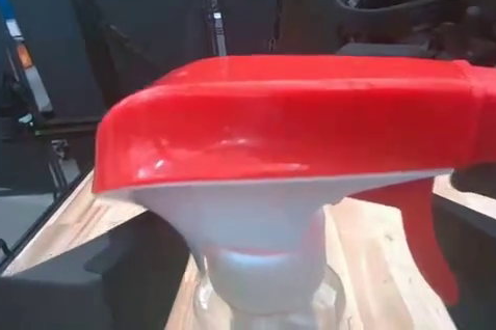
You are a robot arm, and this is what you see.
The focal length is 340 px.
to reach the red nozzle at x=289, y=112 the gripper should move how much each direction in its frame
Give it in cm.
left: 0.7 / up: 4.0 / back: 3.7

